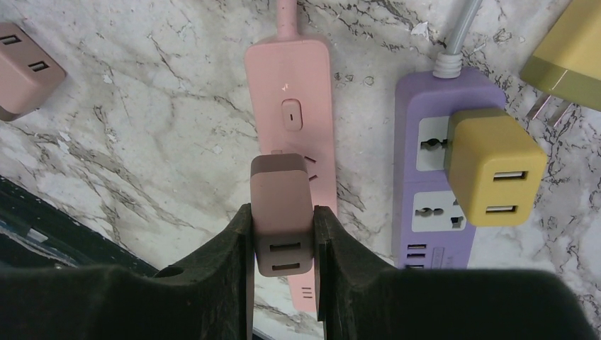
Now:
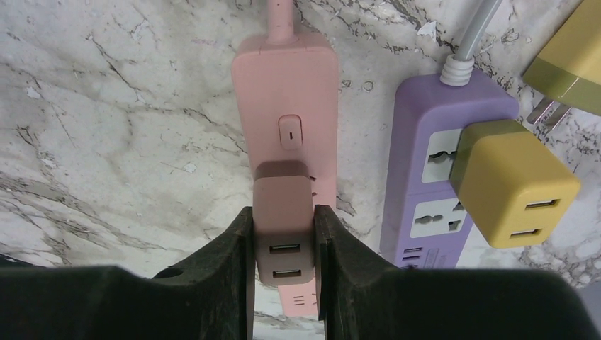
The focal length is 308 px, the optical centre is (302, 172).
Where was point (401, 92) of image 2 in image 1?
[398, 86]
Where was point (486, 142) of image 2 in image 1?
[465, 124]
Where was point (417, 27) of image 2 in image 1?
[410, 28]
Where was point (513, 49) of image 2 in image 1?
[507, 49]
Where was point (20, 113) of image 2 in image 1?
[97, 95]
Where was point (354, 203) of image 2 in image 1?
[362, 197]
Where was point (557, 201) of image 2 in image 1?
[525, 174]
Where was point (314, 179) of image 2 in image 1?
[314, 161]
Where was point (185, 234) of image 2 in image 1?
[211, 214]
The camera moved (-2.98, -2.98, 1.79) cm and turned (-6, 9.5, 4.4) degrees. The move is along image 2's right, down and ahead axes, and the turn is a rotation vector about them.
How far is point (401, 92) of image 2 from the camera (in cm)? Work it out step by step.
In image 1: (398, 86)
Lens distortion: small
With the camera's turn undone = (398, 86) rotated by (6, -9.5, -4.4) degrees = (339, 49)
Disparity in x = 339 - 401 = -62 px
Pixels from centre = 339 - 302 = 37 px
Depth = (focal length * move right - pixels from centre * move ahead) / disparity = (308 * (-2.98) - 37 * 1.79) / (-62) = (-917.84 - 66.23) / (-62) = -984.07 / (-62) = 15.9 cm
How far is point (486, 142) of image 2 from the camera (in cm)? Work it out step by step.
In image 1: (465, 124)
Lens distortion: small
With the camera's turn undone = (465, 124) rotated by (6, -9.5, -4.4) degrees = (402, 85)
Disparity in x = 402 - 486 = -84 px
Pixels from centre = 402 - 302 = 100 px
Depth = (focal length * move right - pixels from centre * move ahead) / disparity = (308 * (-2.98) - 100 * 1.79) / (-84) = (-917.84 - 179) / (-84) = -1096.84 / (-84) = 13.1 cm
